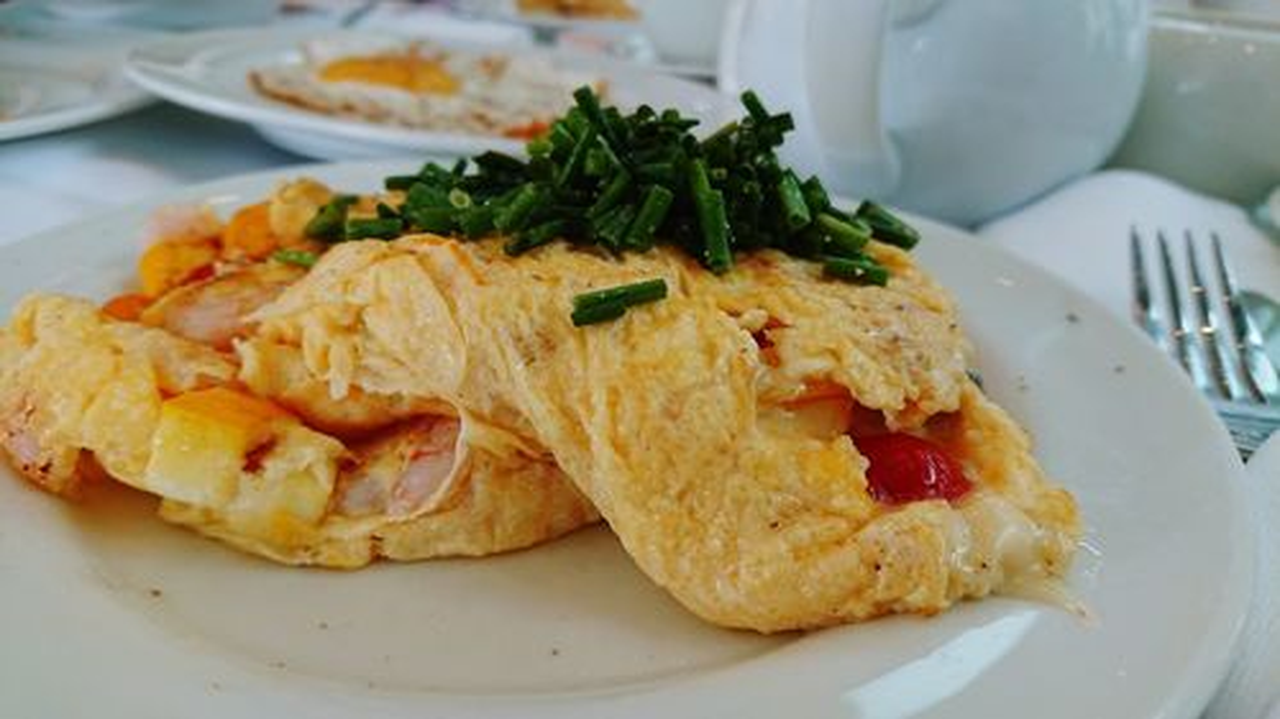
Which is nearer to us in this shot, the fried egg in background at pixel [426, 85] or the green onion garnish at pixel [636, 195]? The green onion garnish.
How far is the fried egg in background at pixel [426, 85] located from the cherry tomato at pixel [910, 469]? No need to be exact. 12 inches.
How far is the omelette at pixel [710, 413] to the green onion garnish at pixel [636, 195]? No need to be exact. 2 inches.
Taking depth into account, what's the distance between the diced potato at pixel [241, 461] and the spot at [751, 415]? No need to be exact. 4 inches.
